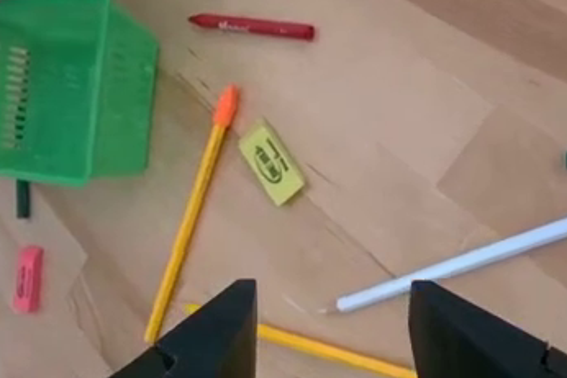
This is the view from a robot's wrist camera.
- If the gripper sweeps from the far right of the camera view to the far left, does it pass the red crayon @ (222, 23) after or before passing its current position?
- After
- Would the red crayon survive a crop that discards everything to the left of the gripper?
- No
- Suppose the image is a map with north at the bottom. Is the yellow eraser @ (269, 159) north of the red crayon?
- Yes
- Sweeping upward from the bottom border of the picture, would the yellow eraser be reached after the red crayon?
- No
